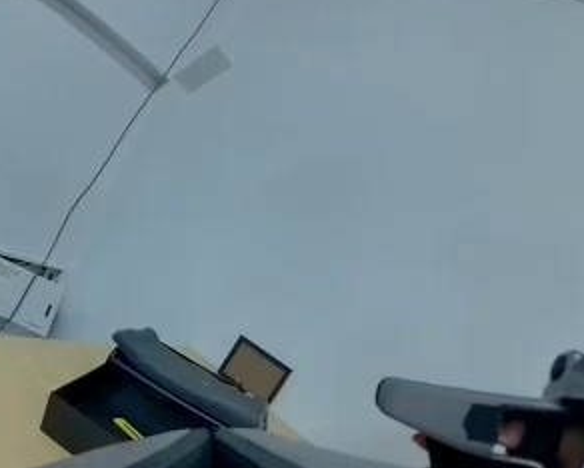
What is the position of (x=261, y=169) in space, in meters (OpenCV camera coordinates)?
(-0.081, -0.180, 0.835)

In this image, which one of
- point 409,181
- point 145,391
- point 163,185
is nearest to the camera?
point 145,391

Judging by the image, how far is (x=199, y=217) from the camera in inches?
33.19

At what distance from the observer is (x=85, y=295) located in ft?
2.914

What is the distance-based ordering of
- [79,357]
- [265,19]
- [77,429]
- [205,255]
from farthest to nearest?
[265,19], [205,255], [79,357], [77,429]

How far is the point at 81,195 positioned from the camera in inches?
34.19

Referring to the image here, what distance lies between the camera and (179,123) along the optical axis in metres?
1.001

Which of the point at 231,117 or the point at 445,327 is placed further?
the point at 231,117

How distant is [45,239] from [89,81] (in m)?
0.551

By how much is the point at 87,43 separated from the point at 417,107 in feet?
3.136

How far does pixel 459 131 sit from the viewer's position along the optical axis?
0.704 metres

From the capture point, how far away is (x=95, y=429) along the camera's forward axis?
0.697 feet

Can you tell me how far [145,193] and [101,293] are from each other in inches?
15.07

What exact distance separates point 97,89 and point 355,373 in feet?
3.596

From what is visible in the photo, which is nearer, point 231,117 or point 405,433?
point 405,433

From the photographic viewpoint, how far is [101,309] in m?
0.847

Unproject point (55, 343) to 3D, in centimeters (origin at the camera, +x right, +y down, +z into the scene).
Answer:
(-39.3, 18.1, 38.2)

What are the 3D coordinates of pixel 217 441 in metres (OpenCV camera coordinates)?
(-0.022, 0.071, 0.086)

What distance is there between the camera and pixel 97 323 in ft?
2.740

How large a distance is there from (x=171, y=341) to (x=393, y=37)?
1.082 m

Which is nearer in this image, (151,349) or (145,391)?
(145,391)

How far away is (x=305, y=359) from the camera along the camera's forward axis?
64.4 centimetres

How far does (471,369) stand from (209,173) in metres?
0.817
